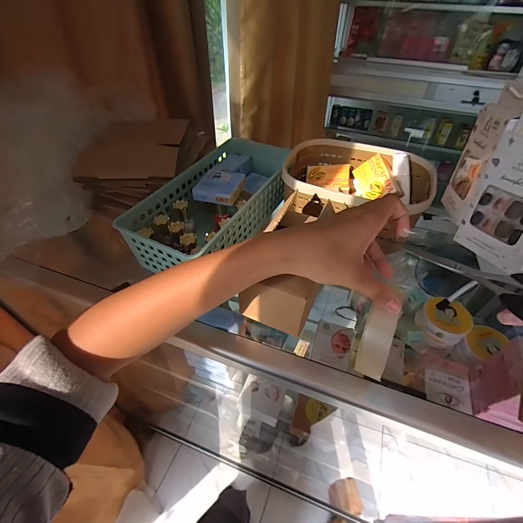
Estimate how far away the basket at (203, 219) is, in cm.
45.7
